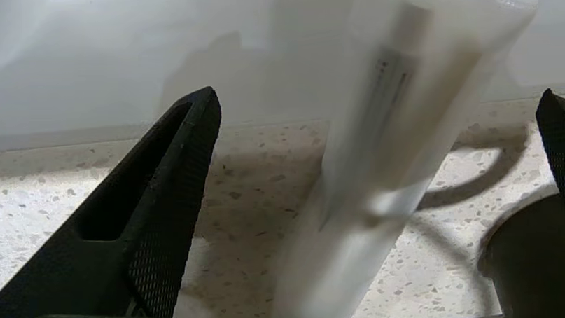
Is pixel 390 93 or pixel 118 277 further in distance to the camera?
pixel 390 93

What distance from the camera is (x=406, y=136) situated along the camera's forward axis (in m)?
0.114

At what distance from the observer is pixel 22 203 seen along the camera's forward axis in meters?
0.149

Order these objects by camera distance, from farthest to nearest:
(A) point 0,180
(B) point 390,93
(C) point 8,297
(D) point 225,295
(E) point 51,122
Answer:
(D) point 225,295 → (E) point 51,122 → (A) point 0,180 → (B) point 390,93 → (C) point 8,297

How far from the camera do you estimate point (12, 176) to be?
14.6 cm

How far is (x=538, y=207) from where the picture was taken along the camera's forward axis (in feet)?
0.511

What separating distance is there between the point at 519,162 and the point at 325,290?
8.0 cm

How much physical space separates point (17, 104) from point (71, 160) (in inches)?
1.77

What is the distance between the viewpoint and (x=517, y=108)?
138 millimetres

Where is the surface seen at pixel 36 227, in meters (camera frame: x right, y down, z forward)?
(-0.077, 0.022, 0.158)

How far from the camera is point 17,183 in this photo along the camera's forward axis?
0.474ft

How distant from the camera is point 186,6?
0.199m

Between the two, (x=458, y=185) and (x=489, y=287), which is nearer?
(x=458, y=185)

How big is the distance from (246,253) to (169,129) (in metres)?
0.085

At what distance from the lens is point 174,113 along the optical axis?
0.345 ft

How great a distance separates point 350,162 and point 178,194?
0.165 feet

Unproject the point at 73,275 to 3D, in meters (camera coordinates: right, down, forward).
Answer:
(-0.030, 0.017, 0.071)

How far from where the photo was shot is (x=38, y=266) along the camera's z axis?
0.073 meters

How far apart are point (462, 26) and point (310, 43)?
0.289 ft

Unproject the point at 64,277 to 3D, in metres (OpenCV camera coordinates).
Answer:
(-0.031, 0.017, 0.071)

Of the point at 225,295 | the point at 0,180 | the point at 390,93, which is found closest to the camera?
the point at 390,93
